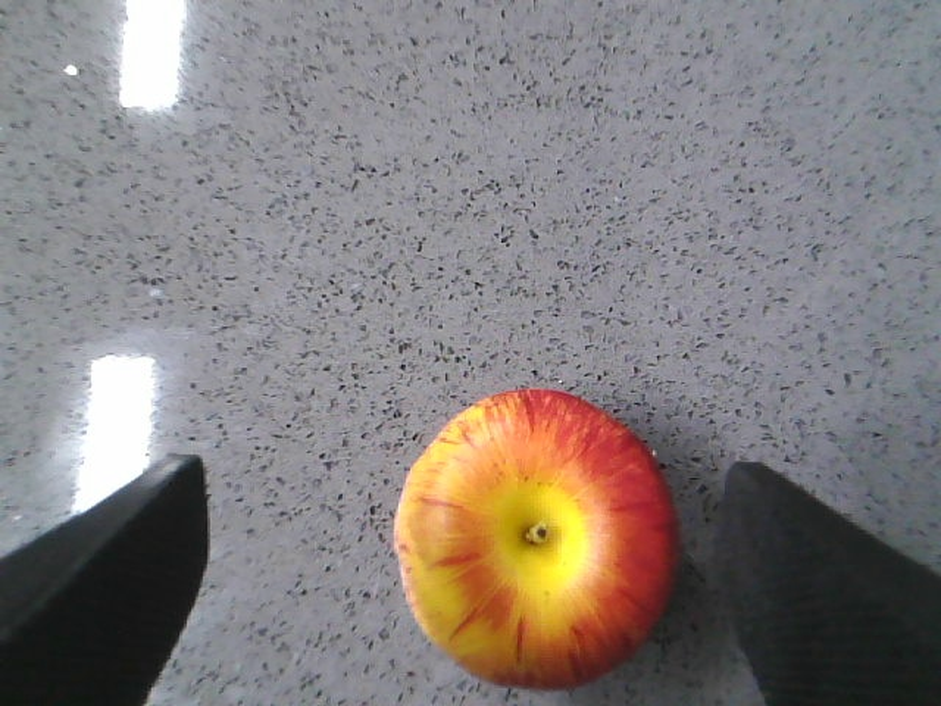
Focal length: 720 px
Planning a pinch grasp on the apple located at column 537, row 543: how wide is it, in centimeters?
6.6 cm

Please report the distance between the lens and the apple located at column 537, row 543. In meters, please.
The apple located at column 537, row 543 sits about 0.169 m away.

